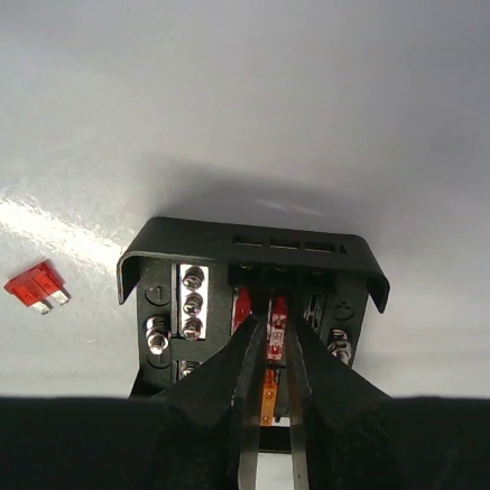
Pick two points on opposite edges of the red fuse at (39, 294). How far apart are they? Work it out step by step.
True size ≈ 2.0 cm
Edge pixels: (26, 270), (49, 311)
Size in pixels = √((49 - 26)² + (311 - 270)²) = 47 px
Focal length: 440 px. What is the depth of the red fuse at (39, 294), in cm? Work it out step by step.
Distance = focal length · true size / size in pixels = 440 · 2.0 / 47 = 18.7 cm
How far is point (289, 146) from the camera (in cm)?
15.5
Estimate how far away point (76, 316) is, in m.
0.18
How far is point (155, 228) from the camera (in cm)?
15.5
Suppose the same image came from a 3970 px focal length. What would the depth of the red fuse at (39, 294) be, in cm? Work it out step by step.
Distance = focal length · true size / size in pixels = 3970 · 2.0 / 47 = 168.9 cm
